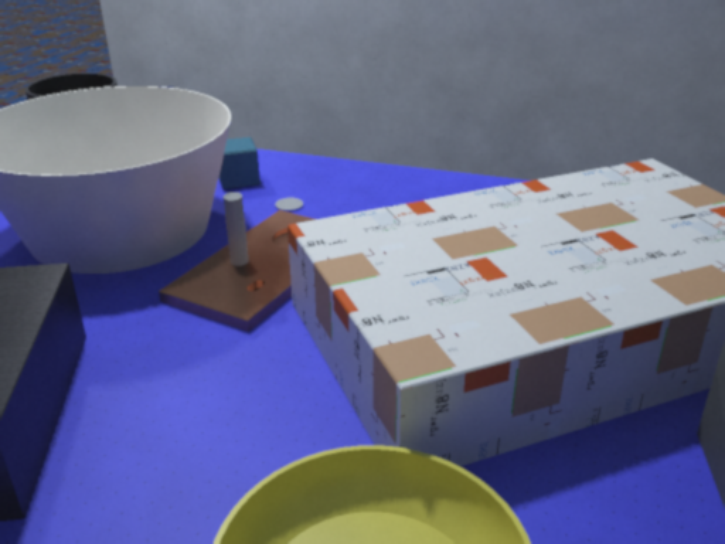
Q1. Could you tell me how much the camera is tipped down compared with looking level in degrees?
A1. 31

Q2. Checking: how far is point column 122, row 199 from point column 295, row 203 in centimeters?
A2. 15.3

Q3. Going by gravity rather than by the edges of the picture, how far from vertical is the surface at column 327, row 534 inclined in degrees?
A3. 90

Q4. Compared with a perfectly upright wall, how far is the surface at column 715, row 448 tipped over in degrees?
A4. 0

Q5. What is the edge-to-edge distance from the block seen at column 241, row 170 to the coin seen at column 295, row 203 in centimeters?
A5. 3.5

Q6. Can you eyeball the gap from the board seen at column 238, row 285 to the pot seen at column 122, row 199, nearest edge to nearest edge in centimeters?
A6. 2.5

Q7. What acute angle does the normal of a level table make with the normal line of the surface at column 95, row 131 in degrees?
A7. 73

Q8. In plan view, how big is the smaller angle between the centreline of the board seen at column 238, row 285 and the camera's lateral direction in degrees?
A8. 61

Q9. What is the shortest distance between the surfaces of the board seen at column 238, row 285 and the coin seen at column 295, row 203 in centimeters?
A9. 1.2

